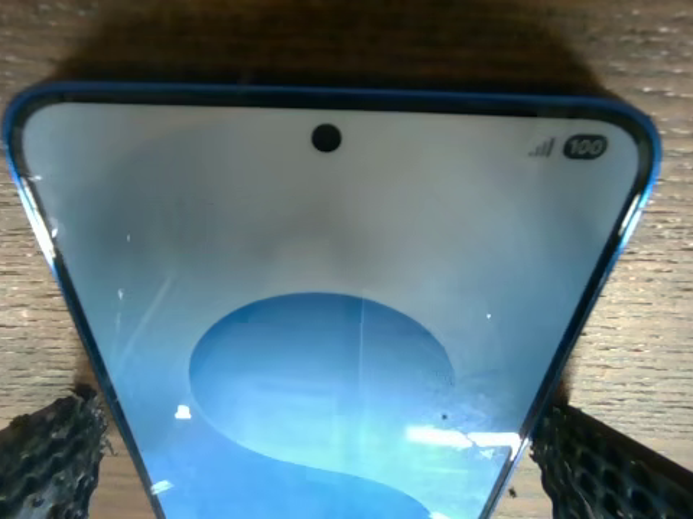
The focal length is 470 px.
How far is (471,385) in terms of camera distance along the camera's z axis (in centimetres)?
8.2

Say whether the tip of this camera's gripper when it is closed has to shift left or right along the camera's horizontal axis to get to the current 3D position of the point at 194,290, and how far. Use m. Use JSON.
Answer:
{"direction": "left", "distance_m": 0.018}

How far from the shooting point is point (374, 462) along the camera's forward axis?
94 mm

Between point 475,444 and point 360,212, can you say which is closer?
point 360,212

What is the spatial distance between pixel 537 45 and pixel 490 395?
0.057m

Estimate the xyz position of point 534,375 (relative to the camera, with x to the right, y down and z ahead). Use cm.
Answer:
(3.2, 2.0, 8.1)

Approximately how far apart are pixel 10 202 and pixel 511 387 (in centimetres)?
8.6

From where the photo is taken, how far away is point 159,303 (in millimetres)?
70

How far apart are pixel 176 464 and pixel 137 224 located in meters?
0.058

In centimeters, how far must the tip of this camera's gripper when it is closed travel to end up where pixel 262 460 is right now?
1.5

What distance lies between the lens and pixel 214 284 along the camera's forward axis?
68 millimetres

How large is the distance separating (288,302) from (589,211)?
0.142 feet

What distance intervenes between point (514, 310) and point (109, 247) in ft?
0.198

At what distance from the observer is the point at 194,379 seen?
0.080 m

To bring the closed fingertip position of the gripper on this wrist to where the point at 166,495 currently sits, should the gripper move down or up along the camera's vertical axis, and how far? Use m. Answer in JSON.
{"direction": "down", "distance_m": 0.019}

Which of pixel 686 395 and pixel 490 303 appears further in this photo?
pixel 686 395

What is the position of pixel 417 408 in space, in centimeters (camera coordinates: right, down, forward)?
(1.3, 2.7, 8.5)

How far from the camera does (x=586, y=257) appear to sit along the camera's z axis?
0.067 m

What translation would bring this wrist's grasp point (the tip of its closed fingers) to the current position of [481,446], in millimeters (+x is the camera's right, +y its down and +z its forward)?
(31, 2, -3)

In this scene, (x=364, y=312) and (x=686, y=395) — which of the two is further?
(x=686, y=395)

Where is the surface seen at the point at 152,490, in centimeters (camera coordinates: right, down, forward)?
(-4.4, 5.2, 10.3)

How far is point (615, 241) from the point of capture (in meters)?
0.065

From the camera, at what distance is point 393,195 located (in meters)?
0.060

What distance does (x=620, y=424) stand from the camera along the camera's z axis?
101 mm

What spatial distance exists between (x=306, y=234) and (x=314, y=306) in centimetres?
1.3
